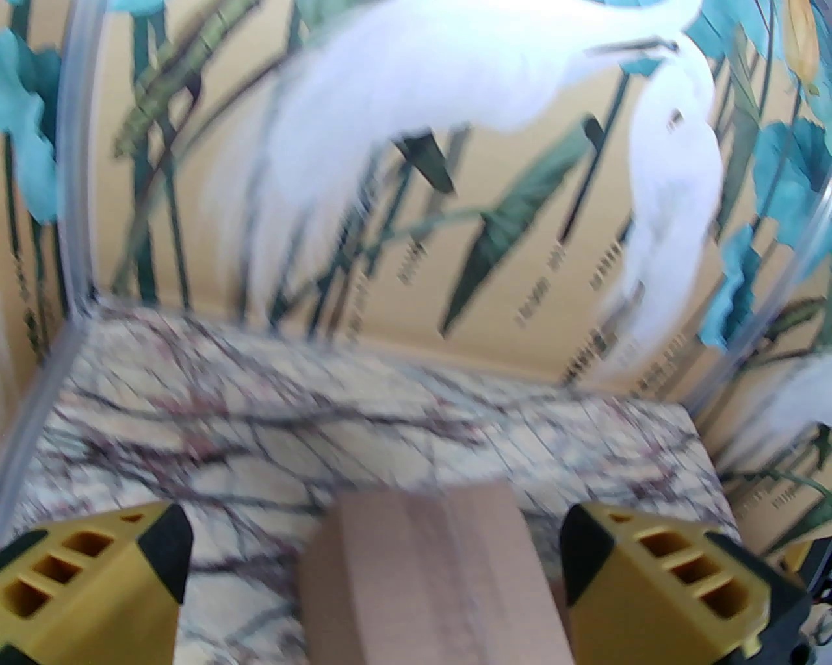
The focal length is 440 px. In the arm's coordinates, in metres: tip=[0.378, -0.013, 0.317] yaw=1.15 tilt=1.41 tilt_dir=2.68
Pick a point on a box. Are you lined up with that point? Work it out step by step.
Box: at (437, 578)
Spot straight below the gripper: (264, 658)
Offset right in the picture ≈ 0.084 m
Offset up in the picture ≈ 0.035 m
Picture right, in the arm's axes = (cos(yaw), sin(yaw)) = (cos(1.15), sin(1.15)) = (0.408, 0.913)
Picture up, in the arm's axes = (-sin(yaw), cos(yaw)) = (-0.913, 0.408)
Move = offset right × picture right + offset up × picture up = 0.084 × (0.408, 0.913) + 0.035 × (-0.913, 0.408) = (0.002, 0.091) m
Target = tip + move = (0.378, -0.013) + (0.002, 0.091) = (0.380, 0.078) m
Distance to move = √(0.002² + 0.091²) = 0.091 m
Lined up (within 0.02 m)? 0.091 ≥ 0.02, so no
